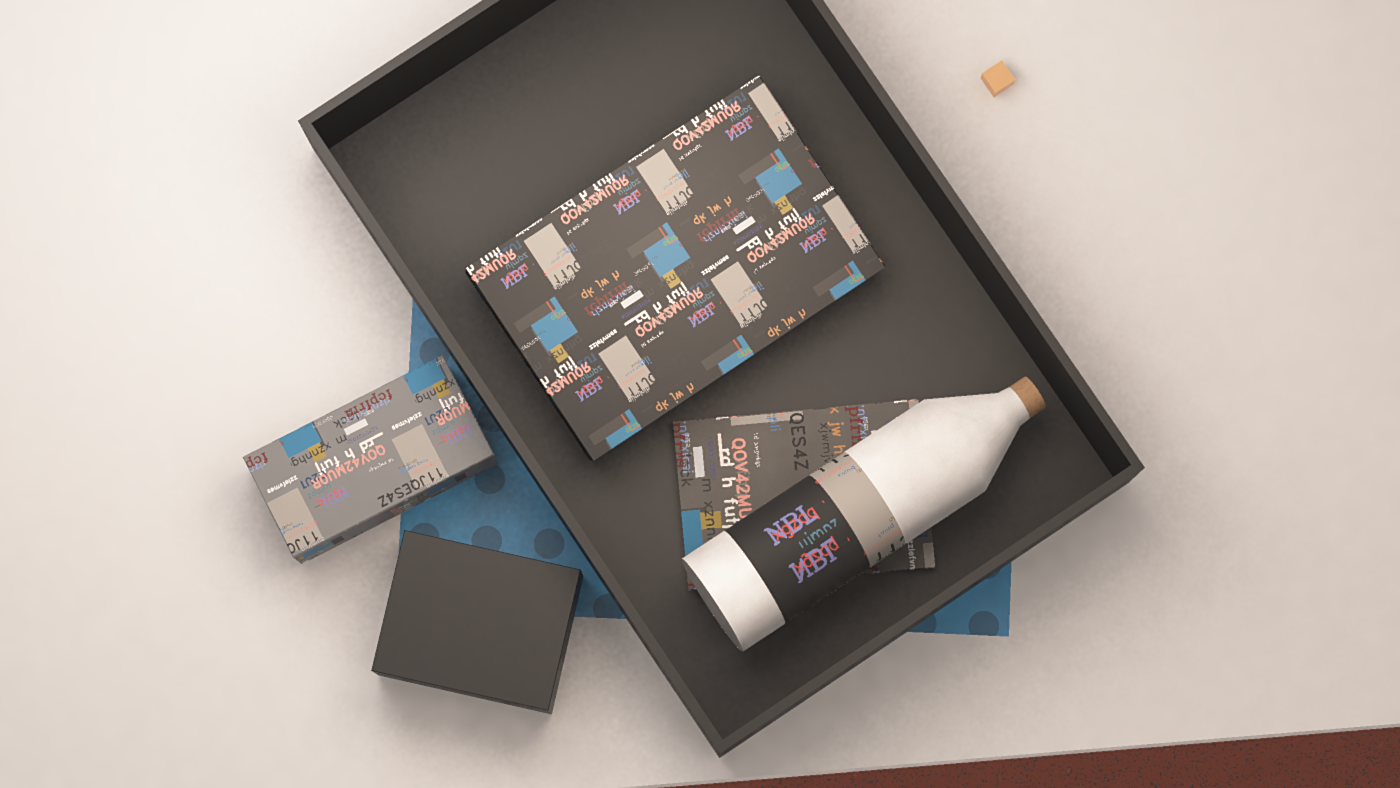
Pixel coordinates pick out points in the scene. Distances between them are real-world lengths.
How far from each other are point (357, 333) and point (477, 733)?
0.341 m

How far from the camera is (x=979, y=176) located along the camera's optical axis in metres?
3.113

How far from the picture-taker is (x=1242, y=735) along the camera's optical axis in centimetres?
305.5

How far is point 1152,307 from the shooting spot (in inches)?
122.02

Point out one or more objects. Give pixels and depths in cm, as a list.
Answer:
- cube (997, 78): 310.4 cm

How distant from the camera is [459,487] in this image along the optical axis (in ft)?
10.108

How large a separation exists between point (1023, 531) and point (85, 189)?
81.7 centimetres

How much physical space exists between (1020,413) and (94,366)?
75.4 cm

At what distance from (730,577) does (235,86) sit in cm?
59.0

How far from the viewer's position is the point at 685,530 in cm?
306.2

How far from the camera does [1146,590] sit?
10.072 feet

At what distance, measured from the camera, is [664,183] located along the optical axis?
303.4 cm

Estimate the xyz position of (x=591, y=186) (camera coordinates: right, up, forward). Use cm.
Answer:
(-8.7, 16.6, 303.0)

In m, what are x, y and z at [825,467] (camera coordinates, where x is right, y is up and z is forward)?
(0.100, -0.058, 3.007)

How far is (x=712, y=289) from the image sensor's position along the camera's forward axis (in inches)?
119.49
